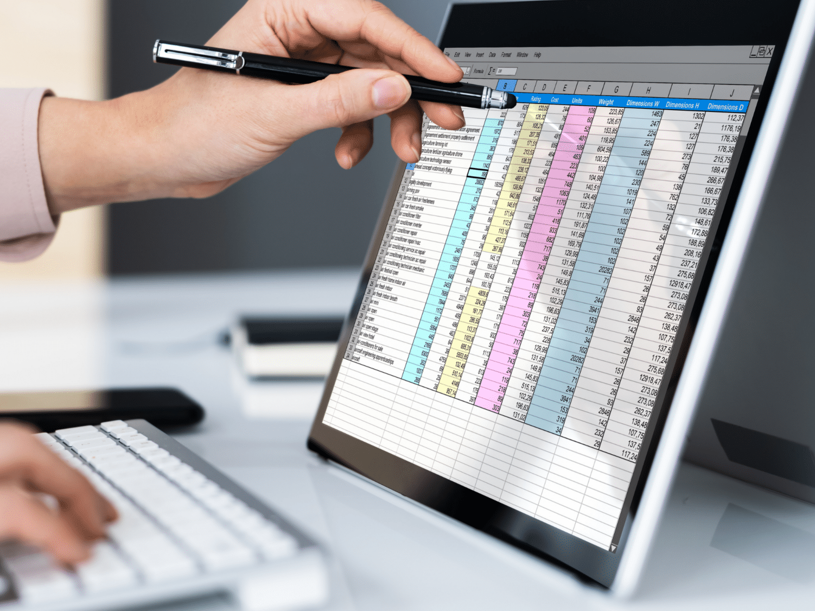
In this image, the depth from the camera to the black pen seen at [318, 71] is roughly 46 cm.
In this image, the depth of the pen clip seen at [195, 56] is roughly 47 cm.
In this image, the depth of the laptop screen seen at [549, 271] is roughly 41 cm.
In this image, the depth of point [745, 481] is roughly 45 cm.
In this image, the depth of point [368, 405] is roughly 45 cm.
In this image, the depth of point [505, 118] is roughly 45 cm.
